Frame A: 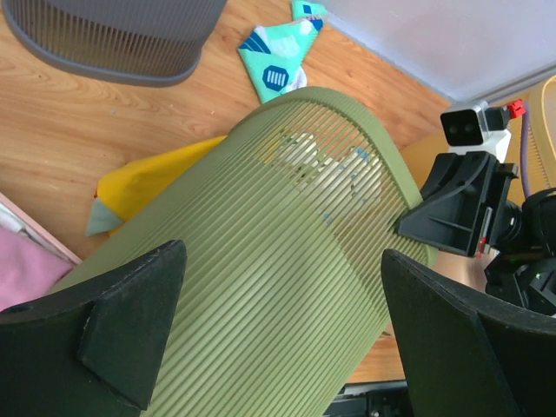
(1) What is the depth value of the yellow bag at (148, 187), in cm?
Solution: 42.6
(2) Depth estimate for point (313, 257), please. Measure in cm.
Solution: 24.1
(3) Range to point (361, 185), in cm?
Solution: 27.5
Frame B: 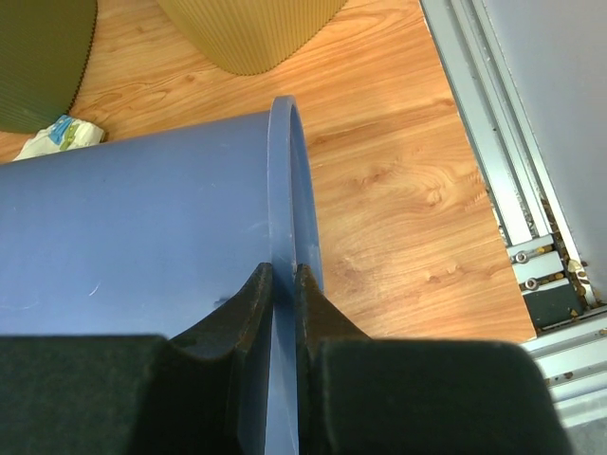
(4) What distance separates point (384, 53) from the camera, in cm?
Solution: 39.1
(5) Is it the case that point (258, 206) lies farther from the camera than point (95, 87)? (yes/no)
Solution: No
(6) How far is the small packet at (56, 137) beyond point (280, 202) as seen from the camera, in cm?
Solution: 23.1
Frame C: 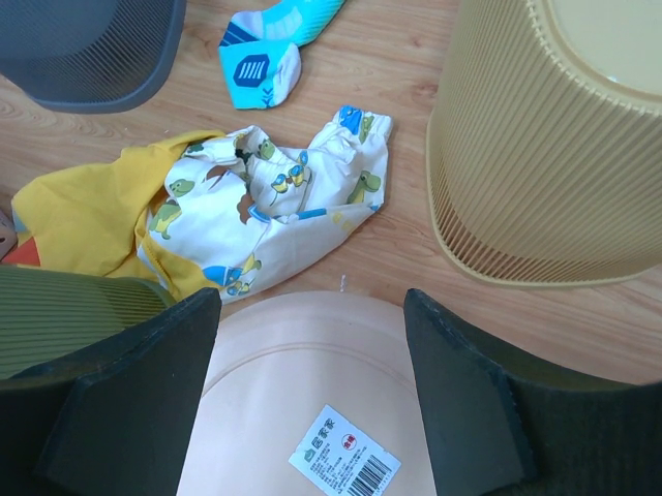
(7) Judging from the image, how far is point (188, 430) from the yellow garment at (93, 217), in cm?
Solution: 47.4
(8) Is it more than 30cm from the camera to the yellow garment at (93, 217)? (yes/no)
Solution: Yes
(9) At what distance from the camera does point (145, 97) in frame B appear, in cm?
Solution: 40.7
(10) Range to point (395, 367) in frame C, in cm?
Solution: 19.0
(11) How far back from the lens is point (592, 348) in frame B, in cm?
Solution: 36.2
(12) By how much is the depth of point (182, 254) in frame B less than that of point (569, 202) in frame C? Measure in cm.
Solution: 5.2
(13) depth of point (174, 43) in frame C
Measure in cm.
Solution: 56.6
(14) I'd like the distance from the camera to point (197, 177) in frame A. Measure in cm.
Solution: 25.6
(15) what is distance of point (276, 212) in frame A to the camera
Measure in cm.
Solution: 23.6
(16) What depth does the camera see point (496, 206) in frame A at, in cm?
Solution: 31.5
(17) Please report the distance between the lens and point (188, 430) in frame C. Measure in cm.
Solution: 11.8
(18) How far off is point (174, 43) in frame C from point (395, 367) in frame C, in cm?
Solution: 56.7
